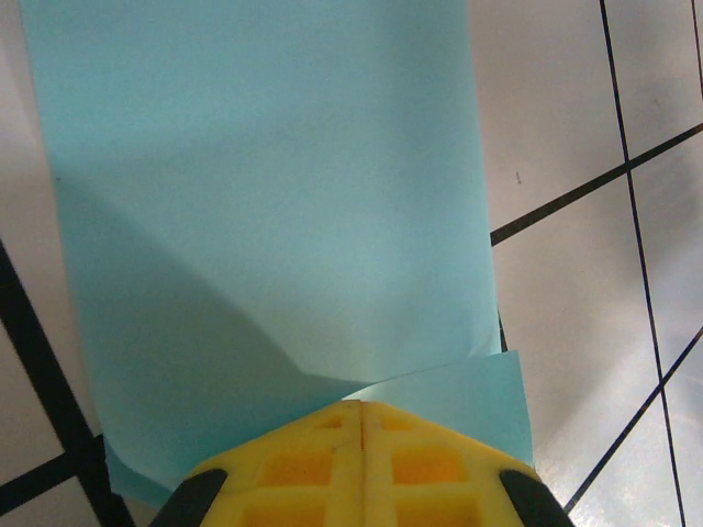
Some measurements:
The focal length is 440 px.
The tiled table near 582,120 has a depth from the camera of 15.3 centimetres.
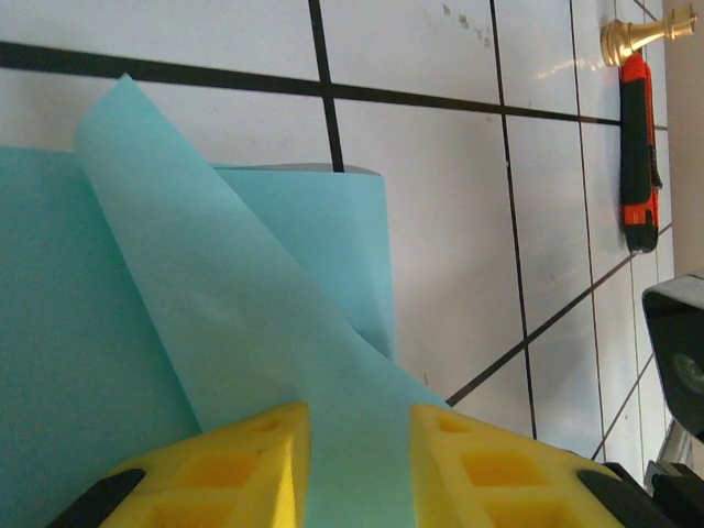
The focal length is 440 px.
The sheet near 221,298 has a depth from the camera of 8.4 centimetres.
